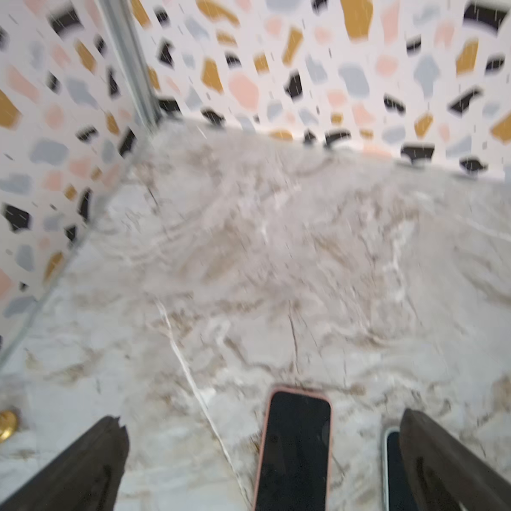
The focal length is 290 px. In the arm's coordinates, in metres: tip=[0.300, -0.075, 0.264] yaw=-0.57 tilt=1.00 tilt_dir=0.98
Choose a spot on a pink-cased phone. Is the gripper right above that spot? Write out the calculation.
Pink-cased phone: at (277, 389)
Where the gripper would land: (255, 436)
Gap right in the picture ≈ 0.025 m
Gap up in the picture ≈ 0.044 m
Picture right, in the arm's axes = (cos(yaw), sin(yaw)) = (cos(-0.57), sin(-0.57)) = (0.842, -0.540)
Picture up, in the arm's axes = (-sin(yaw), cos(yaw)) = (0.540, 0.842)
Move = gap right * picture right + gap up * picture up = 0.025 * (0.842, -0.540) + 0.044 * (0.540, 0.842) = (0.045, 0.024) m
New position = tip + move = (0.300, -0.075) + (0.045, 0.024) = (0.345, -0.051) m
Distance to move = sqrt(0.045^2 + 0.024^2) = 0.051 m
Lined up (within 0.02 m)? 0.051 >= 0.02, so no
